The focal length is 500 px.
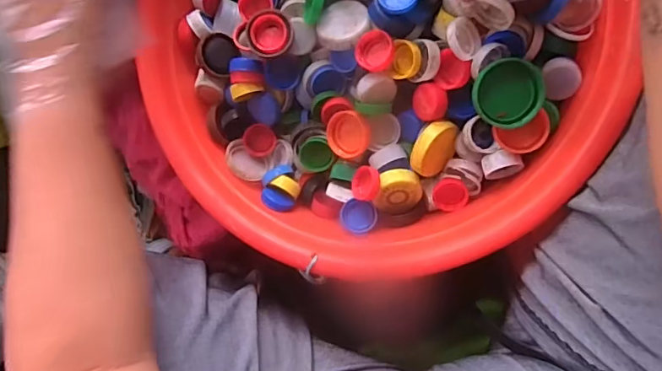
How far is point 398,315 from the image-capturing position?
748mm

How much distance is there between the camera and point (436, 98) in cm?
38.8

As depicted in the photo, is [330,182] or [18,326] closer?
[18,326]

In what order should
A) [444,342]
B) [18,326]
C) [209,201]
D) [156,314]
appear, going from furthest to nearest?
1. [444,342]
2. [209,201]
3. [156,314]
4. [18,326]

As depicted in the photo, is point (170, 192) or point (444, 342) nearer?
point (170, 192)

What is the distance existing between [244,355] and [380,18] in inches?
10.98

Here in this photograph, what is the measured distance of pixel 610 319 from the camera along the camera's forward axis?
12.49 inches

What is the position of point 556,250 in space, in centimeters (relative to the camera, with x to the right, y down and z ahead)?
(16.2, 4.7, 35.7)

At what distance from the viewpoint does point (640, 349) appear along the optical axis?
30.8 centimetres

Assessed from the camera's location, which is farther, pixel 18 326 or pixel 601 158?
pixel 601 158

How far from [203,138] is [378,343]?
459 millimetres

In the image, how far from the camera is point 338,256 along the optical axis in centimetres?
40.0

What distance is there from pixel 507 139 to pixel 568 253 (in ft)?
0.309

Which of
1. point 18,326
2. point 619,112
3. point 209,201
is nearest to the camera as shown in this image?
point 18,326

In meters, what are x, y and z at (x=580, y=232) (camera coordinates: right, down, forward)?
(0.173, 0.032, 0.343)

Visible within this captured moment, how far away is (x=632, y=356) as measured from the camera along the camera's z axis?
0.311m

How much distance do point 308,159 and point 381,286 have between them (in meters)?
0.370

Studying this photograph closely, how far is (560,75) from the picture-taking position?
0.371 metres

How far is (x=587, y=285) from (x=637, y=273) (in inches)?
1.28

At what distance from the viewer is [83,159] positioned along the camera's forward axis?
29.6 centimetres

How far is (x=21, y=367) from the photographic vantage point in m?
0.266

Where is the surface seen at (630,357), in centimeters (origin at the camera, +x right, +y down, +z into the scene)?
(18.9, 10.8, 31.3)

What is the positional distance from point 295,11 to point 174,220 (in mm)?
269
